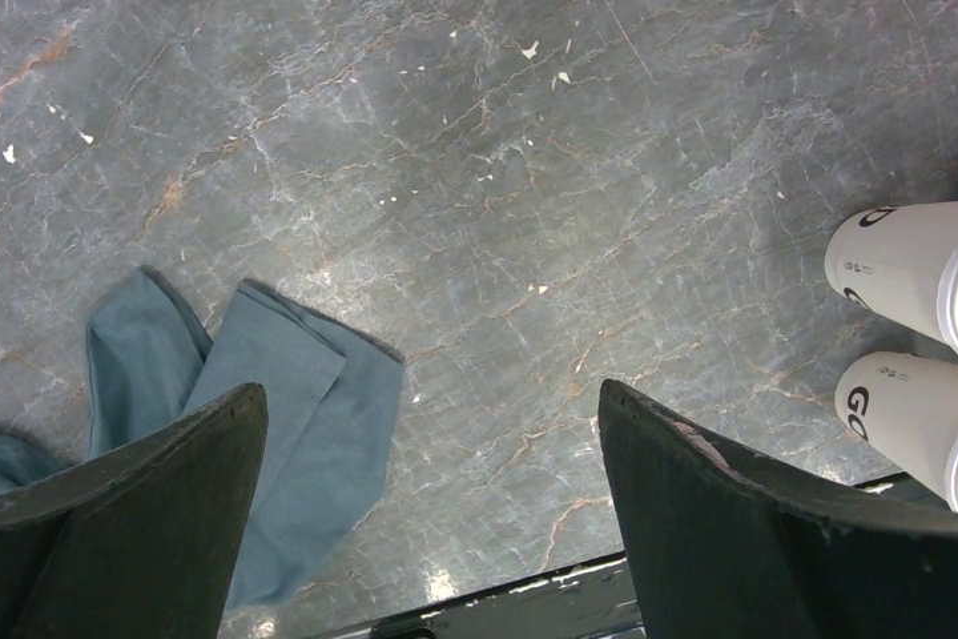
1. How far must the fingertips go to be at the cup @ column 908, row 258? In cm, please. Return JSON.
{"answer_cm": 29.9}
